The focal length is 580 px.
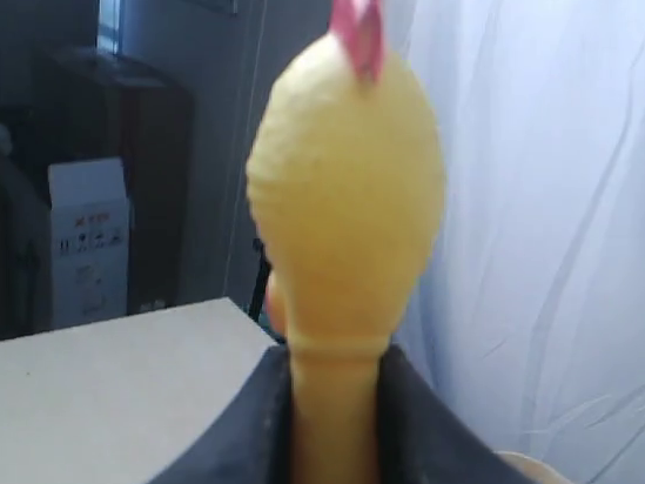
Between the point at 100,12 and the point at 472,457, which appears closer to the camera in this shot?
the point at 472,457

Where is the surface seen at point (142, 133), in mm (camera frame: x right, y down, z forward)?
(-650, -394, 2111)

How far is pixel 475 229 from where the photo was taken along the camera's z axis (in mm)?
842

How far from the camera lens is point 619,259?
2.196 ft

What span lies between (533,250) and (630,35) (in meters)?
0.278

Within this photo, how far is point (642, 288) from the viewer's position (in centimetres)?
65.1

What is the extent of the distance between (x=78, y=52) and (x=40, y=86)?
8.22 inches

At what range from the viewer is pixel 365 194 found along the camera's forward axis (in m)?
0.094

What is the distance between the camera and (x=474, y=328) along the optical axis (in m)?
0.854

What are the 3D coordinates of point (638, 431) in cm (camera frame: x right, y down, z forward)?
(36.0, 21.6, 66.3)

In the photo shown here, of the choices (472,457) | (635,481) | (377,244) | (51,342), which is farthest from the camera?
(51,342)

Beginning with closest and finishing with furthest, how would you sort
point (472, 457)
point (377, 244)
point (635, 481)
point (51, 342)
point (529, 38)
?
point (472, 457)
point (377, 244)
point (635, 481)
point (529, 38)
point (51, 342)

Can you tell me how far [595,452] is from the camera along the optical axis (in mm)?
707

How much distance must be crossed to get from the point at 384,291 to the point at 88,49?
2.742 meters

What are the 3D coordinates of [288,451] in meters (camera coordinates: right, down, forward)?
(-0.006, 0.035, 0.098)

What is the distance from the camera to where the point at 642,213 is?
64.6cm

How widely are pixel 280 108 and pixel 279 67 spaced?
6.322 ft

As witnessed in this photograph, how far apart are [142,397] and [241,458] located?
75.9cm

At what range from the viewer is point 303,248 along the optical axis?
0.098 meters

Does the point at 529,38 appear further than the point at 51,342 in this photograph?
No

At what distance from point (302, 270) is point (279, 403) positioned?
0.022m

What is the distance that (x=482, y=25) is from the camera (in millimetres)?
813

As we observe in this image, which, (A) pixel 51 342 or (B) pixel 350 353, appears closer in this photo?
(B) pixel 350 353
